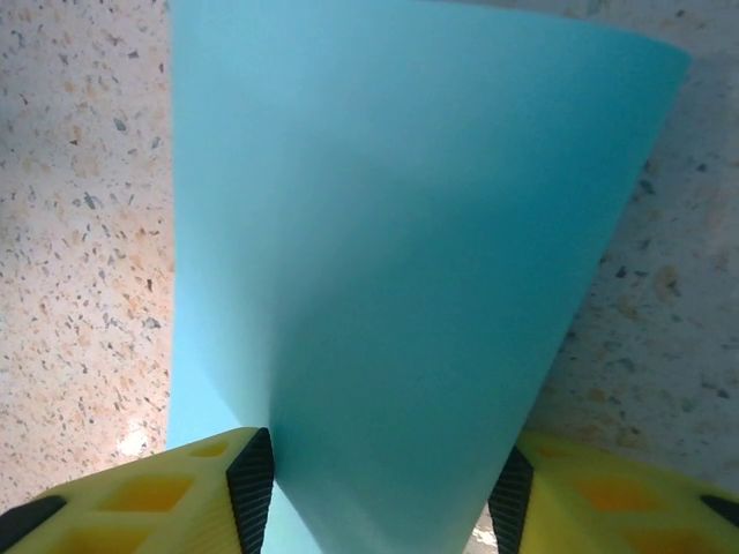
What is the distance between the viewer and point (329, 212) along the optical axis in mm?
88

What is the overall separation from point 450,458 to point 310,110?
73 mm

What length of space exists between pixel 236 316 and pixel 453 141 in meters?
0.064

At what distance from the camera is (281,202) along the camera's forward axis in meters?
0.093

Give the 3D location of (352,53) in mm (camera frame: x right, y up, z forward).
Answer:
(-3, 40, 78)

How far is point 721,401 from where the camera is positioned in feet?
0.240

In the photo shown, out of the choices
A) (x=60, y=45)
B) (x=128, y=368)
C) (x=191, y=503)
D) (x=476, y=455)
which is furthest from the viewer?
(x=128, y=368)

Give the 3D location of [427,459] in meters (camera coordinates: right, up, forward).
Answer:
(0.011, -0.036, 0.091)

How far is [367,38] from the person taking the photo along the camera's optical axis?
0.076 metres

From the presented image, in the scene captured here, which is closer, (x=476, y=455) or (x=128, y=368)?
(x=476, y=455)

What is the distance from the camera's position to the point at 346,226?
0.286 ft

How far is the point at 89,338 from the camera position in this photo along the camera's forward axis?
0.146 m

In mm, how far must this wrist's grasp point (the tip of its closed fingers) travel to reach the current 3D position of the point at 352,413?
9

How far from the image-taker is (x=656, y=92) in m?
0.065

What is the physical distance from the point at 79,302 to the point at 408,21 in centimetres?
13.1

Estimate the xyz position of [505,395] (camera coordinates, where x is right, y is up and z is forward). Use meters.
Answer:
(0.025, -0.021, 0.084)

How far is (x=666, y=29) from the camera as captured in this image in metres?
0.063

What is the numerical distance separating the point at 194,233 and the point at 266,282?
2.6cm

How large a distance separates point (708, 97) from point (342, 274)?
65 mm

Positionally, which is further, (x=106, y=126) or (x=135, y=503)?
(x=106, y=126)

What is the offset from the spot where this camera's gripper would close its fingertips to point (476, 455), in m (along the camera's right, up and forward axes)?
(0.019, 0.001, -0.006)

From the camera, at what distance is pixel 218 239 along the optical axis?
105mm

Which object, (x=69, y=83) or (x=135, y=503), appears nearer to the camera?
(x=135, y=503)

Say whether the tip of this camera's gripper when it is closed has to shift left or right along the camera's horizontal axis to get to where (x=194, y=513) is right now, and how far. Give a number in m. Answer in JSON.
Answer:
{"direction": "left", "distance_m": 0.025}

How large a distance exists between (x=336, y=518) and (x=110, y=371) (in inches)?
3.59

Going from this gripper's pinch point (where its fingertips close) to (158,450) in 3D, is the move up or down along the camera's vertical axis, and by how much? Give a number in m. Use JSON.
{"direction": "down", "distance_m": 0.021}

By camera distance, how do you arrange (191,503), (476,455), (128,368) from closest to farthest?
(191,503) < (476,455) < (128,368)
